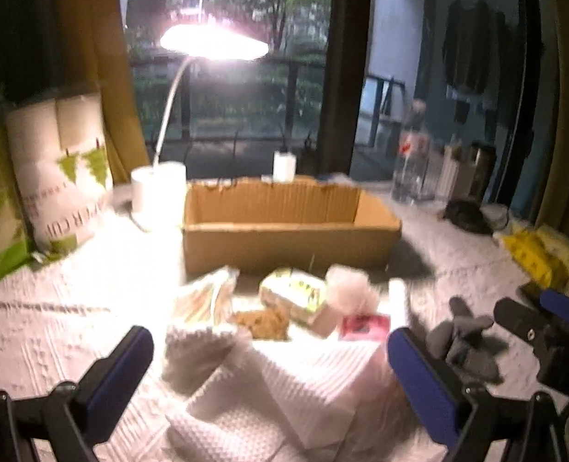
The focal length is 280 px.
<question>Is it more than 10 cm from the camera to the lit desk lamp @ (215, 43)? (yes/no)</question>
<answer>Yes</answer>
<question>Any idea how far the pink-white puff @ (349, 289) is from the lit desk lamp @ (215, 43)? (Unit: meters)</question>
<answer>0.296 m</answer>
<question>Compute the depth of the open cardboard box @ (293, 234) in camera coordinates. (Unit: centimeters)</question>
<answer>29.5 cm</answer>
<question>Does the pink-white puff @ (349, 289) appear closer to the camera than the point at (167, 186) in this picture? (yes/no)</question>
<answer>Yes</answer>
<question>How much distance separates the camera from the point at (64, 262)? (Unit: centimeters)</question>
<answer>28.9 cm</answer>
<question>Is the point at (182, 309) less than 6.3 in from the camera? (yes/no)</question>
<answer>No</answer>
